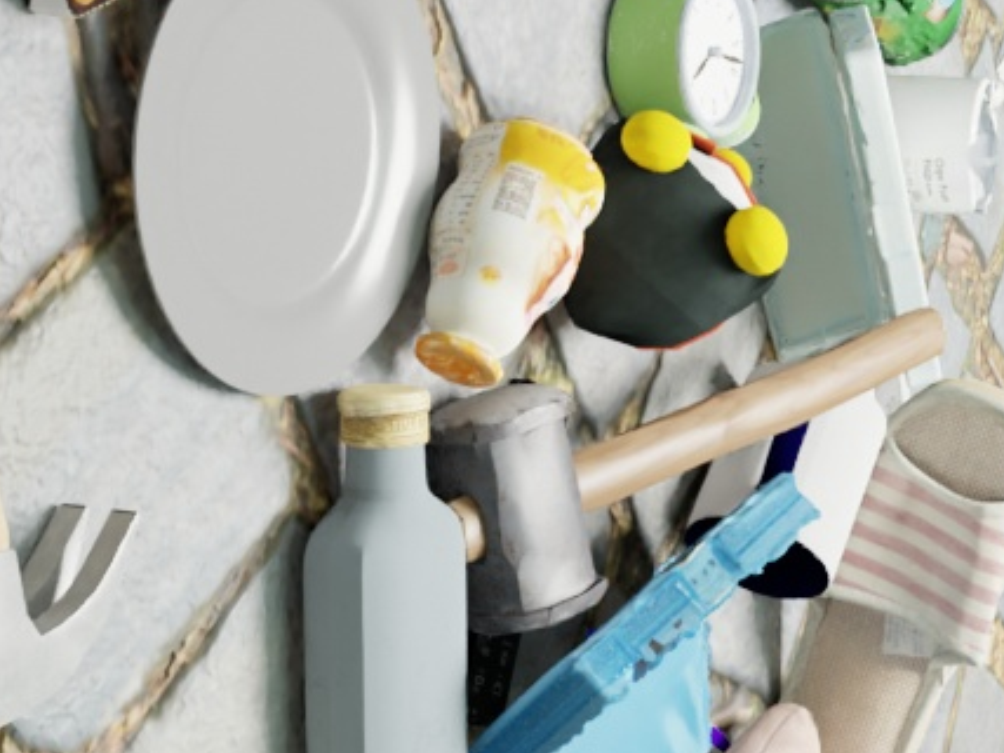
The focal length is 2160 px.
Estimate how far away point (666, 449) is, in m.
0.955
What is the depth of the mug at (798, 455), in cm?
109.6
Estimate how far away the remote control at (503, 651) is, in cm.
94.0
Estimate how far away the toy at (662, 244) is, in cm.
96.1
